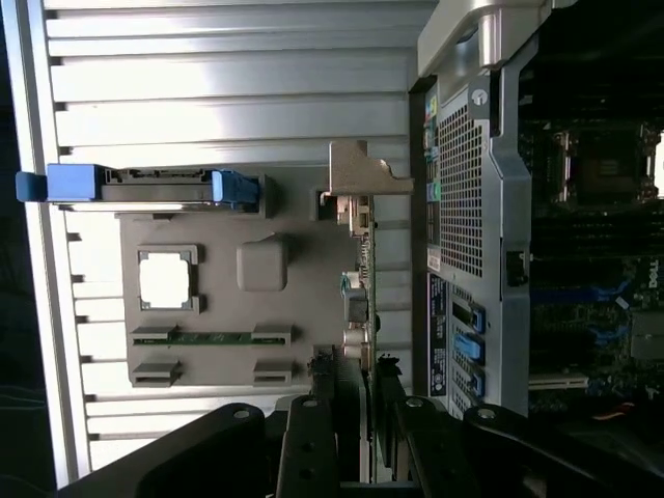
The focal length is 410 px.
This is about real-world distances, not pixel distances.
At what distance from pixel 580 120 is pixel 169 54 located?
378 millimetres

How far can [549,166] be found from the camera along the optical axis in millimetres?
367

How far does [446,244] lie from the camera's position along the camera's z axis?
0.320 metres

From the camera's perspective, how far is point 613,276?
0.379 m

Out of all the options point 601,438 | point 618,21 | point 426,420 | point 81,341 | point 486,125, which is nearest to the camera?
point 426,420

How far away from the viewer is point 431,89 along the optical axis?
344mm

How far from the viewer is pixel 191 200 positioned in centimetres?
23.1

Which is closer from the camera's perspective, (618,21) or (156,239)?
(618,21)

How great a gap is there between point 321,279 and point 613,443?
0.294 m

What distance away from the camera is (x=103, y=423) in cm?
40.7

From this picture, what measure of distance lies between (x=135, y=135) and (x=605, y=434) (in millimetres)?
509

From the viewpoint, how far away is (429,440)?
8.8 cm

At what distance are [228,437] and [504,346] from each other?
0.595 ft

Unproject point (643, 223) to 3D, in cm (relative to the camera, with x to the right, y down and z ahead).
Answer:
(28.9, -2.8, 37.3)

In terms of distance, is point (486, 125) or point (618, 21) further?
point (618, 21)

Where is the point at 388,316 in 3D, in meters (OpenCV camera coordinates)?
(0.056, 0.061, 0.399)

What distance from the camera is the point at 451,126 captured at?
0.294 meters

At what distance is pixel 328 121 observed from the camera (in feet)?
1.242

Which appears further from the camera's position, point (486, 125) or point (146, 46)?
point (146, 46)

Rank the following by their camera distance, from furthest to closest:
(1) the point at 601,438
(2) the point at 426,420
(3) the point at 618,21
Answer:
1. (1) the point at 601,438
2. (3) the point at 618,21
3. (2) the point at 426,420

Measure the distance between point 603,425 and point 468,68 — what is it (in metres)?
0.342

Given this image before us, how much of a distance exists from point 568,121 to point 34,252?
1.670 feet

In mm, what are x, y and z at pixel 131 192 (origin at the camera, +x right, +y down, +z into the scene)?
(-112, -35, 229)
